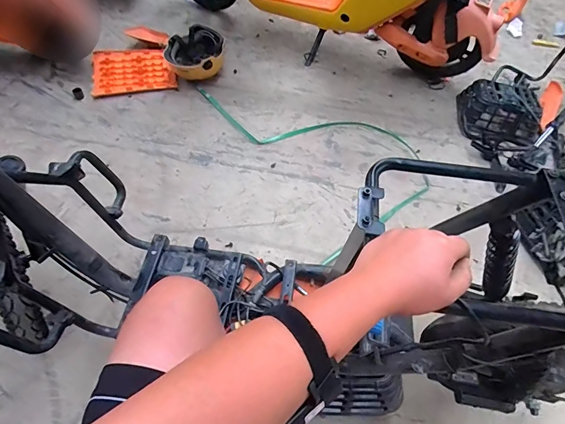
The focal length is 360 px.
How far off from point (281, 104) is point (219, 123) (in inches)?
10.76

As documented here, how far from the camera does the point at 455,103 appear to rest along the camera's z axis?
161.6cm

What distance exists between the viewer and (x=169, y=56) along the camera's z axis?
1.510m

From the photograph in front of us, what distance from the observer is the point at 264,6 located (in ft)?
5.380

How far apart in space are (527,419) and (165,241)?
98.2 centimetres

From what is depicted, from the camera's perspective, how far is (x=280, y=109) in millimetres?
1487

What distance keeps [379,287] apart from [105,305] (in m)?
0.851

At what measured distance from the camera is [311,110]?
1.496 metres

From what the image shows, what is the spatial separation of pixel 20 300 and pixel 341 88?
54.20 inches

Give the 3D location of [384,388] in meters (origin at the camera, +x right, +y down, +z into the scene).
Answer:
(0.206, 0.356, 0.737)

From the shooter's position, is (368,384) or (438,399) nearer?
(368,384)

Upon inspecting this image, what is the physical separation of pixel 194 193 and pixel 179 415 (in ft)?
3.387

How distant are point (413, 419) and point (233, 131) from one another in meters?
1.098

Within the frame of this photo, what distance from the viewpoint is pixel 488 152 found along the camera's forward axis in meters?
1.424

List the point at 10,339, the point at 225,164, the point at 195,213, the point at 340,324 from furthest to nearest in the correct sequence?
the point at 225,164
the point at 195,213
the point at 10,339
the point at 340,324

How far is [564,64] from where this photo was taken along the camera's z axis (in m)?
1.840

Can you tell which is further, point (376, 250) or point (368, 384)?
point (368, 384)

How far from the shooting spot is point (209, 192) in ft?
4.034

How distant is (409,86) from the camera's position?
167.0 centimetres

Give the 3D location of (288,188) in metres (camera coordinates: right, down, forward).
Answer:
(0.022, -0.081, 1.262)

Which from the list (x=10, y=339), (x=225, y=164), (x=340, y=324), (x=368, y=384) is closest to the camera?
(x=340, y=324)

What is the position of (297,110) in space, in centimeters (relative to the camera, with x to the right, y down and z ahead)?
(6.0, -41.5, 149.0)

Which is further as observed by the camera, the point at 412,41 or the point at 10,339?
the point at 412,41
